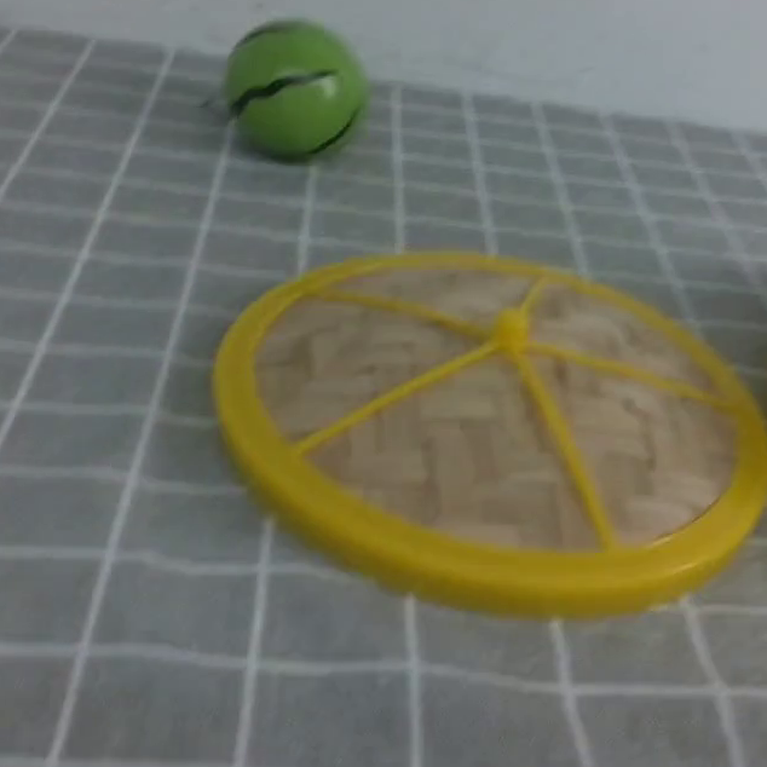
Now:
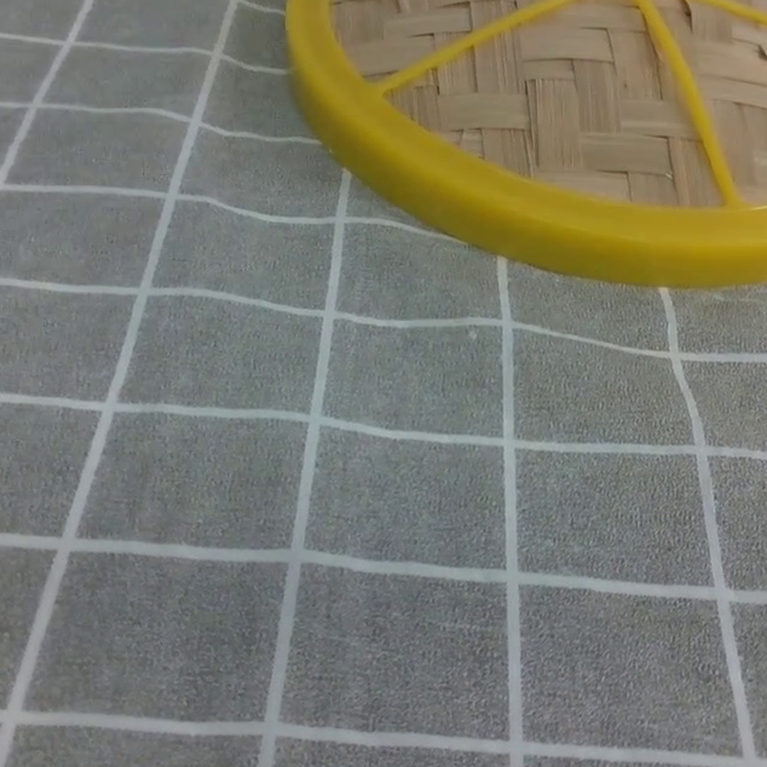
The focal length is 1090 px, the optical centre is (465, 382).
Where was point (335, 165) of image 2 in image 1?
[259, 514]
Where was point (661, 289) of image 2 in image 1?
[553, 623]
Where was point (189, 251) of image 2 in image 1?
[125, 607]
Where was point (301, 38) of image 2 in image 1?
[231, 399]
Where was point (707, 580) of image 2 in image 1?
out of view
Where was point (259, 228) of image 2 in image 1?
[190, 580]
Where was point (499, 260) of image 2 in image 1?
[407, 600]
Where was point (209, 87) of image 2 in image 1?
[145, 444]
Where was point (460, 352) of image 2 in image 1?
[371, 697]
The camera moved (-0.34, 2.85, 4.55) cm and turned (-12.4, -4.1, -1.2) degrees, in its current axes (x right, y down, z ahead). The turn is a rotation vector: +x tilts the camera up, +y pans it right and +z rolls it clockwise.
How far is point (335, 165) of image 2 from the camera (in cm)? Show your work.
In image 1: (259, 514)
Lens distortion: small
Without the rotation = (259, 514) rotated by (12.4, 4.1, 1.2) degrees = (339, 273)
Shift in y = 273 - 165 = 108 px
Pixels from centre = 273 - 382 = -109 px
Depth = (focal length * move down - pixels from centre * move ahead) / shift = (1090 * 2.85 - (-109) * 4.55) / 108 = (3106.5 - (-495.95)) / 108 = 3602.45 / 108 = 33.4 cm
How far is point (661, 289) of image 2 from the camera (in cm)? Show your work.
In image 1: (553, 623)
Lens distortion: small
Without the rotation = (553, 623) rotated by (12.4, 4.1, 1.2) degrees = (627, 387)
Shift in y = 387 - 289 = 98 px
Pixels from centre = 387 - 382 = 5 px
Depth = (focal length * move down - pixels from centre * move ahead) / shift = (1090 * 2.85 - 5 * 4.55) / 98 = (3106.5 - 22.75) / 98 = 3083.75 / 98 = 31.5 cm
